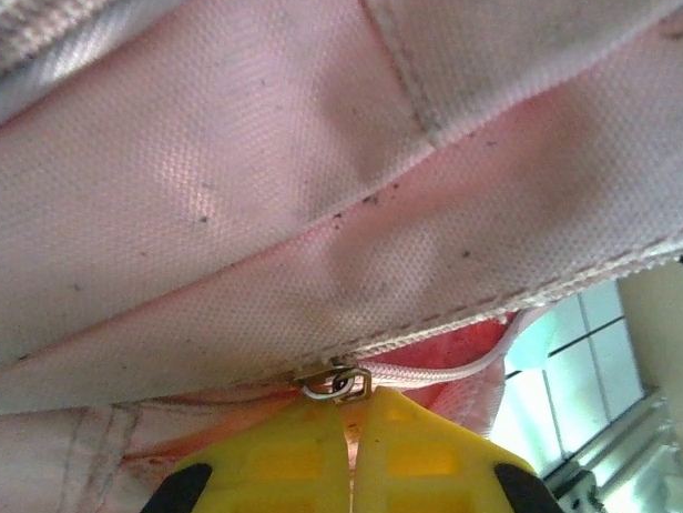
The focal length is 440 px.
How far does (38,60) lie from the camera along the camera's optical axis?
48mm

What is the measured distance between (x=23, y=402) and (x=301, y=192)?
0.195 feet

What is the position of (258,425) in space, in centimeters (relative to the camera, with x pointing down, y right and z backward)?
(2.9, -1.4, -7.5)

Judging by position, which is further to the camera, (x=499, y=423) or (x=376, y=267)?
(x=499, y=423)

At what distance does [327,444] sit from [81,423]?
0.049 meters

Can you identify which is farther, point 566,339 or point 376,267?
point 566,339

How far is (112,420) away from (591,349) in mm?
515

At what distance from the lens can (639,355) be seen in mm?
577

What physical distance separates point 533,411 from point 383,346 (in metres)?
0.398

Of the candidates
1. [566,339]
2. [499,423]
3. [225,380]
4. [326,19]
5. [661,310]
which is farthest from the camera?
[661,310]

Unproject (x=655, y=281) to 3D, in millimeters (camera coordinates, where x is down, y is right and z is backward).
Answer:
(31, 396, -550)

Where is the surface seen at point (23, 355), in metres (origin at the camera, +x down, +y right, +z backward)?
(0.015, -0.050, -0.067)

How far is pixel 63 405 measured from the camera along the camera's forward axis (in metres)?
0.073

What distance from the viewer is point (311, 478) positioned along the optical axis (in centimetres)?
6.2

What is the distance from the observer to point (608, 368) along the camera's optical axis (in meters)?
0.496

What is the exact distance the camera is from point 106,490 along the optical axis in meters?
0.087

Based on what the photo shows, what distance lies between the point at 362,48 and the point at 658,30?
0.032m

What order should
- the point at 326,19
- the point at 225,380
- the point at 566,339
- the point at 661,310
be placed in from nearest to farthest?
1. the point at 326,19
2. the point at 225,380
3. the point at 566,339
4. the point at 661,310

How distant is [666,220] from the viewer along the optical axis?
0.162 feet

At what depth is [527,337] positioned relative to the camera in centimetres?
38.1

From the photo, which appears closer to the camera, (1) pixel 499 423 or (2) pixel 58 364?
(2) pixel 58 364

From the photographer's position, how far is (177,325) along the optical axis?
2.56 inches

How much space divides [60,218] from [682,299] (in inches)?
25.98
